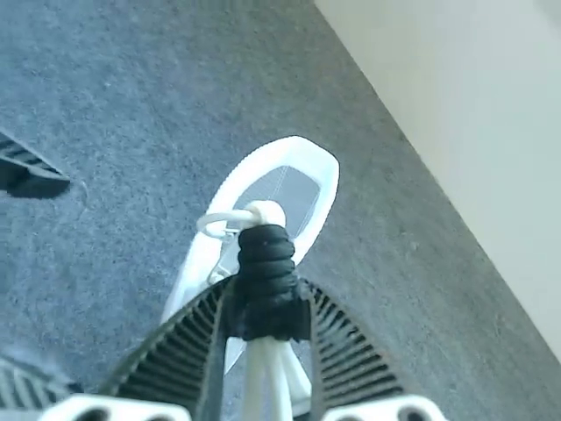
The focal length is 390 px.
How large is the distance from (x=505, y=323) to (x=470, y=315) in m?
0.054

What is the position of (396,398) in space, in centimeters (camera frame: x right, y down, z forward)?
(2.1, 3.7, 7.9)

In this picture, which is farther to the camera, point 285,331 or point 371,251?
point 371,251

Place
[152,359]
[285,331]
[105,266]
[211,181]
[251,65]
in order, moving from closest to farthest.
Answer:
[152,359], [285,331], [105,266], [211,181], [251,65]

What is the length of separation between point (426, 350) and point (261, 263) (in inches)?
14.13

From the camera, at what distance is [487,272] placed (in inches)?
19.79

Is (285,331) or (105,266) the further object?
(105,266)

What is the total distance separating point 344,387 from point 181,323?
1.69 inches

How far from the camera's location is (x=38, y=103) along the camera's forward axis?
368mm

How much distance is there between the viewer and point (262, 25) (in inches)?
20.76

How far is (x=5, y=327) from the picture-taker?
11.34 inches

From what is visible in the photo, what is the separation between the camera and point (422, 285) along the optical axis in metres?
0.452

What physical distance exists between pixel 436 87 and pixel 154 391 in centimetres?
49.6

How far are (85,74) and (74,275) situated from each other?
0.208m

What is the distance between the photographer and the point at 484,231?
51.0cm

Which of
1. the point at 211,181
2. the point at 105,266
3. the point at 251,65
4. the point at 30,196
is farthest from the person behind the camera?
the point at 251,65

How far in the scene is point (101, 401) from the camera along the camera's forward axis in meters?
0.072

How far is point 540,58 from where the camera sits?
1.276 feet

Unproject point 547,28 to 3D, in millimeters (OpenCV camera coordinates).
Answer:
(243, -173, 373)

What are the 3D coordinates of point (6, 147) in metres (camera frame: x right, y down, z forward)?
(-0.099, -0.022, 0.138)

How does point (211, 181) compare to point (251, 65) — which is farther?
point (251, 65)

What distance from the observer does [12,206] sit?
323 mm

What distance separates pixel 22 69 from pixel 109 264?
210 millimetres
